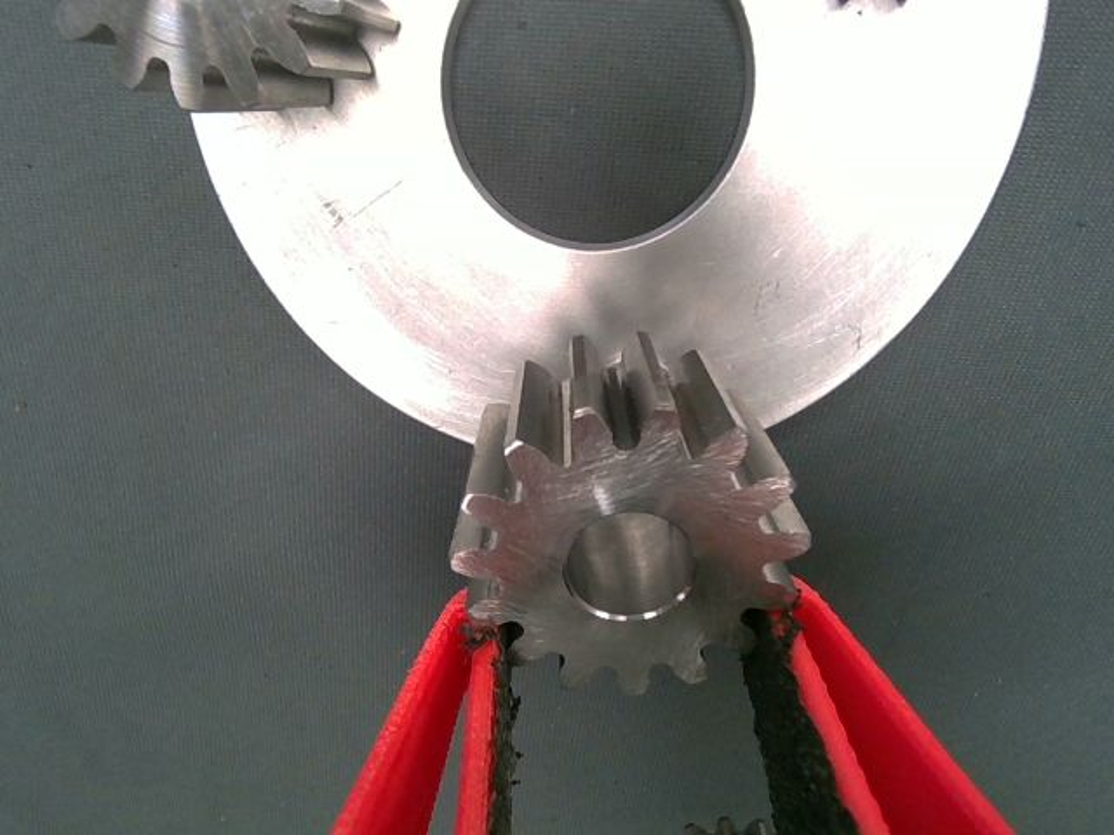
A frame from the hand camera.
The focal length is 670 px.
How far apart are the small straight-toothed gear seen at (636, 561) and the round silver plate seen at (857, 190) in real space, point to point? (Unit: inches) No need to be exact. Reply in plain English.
A straight line from the small straight-toothed gear seen at (636, 561) to the round silver plate seen at (857, 190) would be 3 inches long.
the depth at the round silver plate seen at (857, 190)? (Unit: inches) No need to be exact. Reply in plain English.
From the look of it, the round silver plate seen at (857, 190) is 4 inches from the camera.
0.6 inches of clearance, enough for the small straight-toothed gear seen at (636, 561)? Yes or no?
no
